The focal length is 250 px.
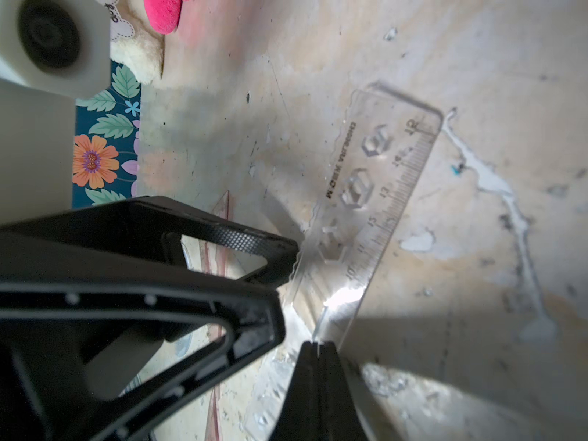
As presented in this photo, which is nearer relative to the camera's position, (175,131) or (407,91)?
(407,91)

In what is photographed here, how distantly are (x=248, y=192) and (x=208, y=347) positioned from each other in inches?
3.55

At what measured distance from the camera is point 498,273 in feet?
0.186

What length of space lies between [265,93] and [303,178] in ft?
0.197

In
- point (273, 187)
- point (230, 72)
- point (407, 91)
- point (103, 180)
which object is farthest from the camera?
point (103, 180)

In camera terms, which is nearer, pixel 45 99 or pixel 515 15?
pixel 515 15

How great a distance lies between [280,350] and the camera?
0.124 metres

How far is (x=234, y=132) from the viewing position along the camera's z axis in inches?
6.70

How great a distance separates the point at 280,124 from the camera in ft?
0.420

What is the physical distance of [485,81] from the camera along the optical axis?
0.192ft

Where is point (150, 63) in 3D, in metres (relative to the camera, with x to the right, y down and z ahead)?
(-0.197, -0.204, 0.357)

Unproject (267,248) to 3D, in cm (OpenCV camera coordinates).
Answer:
(-1.0, 1.1, 10.7)

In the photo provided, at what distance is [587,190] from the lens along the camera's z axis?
0.045m

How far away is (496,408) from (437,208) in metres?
0.048

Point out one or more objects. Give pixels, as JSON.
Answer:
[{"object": "clear ruler", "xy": [380, 198]}]

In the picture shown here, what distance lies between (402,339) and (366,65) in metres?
0.089

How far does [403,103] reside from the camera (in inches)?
2.99

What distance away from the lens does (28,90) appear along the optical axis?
83mm
